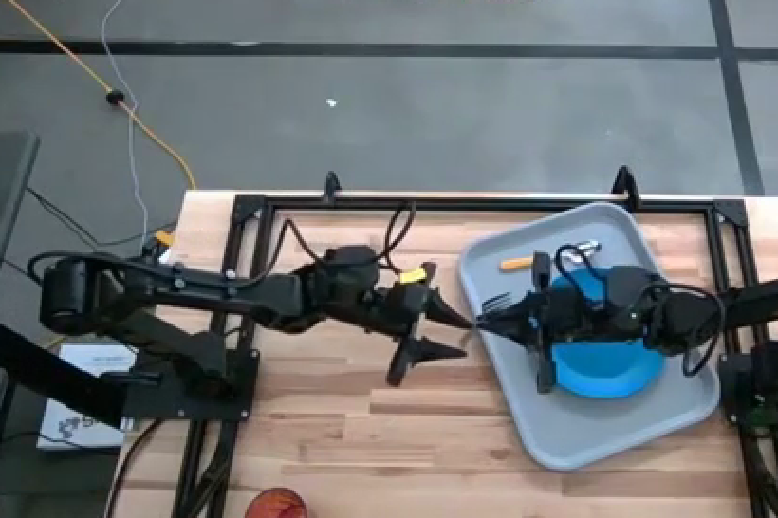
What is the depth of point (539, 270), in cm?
79.0
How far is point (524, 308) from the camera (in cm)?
78.1
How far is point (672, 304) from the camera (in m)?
0.78
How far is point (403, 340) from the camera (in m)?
0.84
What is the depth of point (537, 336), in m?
0.78
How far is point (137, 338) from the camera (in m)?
0.78
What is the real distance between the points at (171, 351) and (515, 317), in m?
0.48
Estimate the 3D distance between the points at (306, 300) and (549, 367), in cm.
33.2
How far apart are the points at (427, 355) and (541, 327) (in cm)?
17.1
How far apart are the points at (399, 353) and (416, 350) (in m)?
0.03
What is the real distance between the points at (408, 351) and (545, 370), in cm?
18.5
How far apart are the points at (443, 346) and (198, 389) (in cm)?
39.8
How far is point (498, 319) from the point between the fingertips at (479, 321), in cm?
2.5
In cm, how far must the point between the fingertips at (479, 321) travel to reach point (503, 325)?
3.5
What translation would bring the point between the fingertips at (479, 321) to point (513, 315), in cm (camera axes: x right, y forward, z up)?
4.5, -0.6, 0.8
